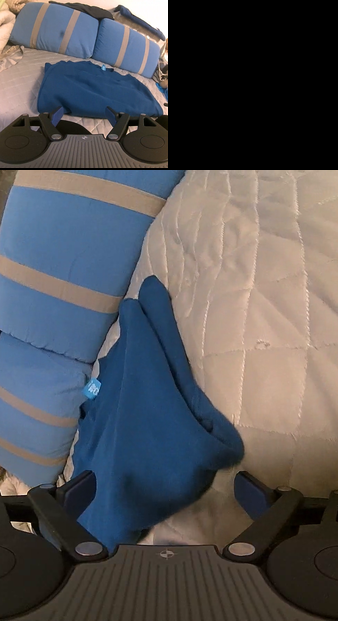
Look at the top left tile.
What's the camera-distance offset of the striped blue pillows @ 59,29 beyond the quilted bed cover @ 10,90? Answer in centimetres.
About 24.2 cm.
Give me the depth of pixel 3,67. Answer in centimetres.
About 29.4 cm.
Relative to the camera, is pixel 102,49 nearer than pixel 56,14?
No.
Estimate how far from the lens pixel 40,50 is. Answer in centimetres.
About 52.5 cm.
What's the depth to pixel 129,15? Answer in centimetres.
About 52.1 cm.
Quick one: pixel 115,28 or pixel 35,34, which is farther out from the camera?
Pixel 115,28.
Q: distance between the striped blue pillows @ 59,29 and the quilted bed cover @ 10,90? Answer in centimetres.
About 42.5 cm.
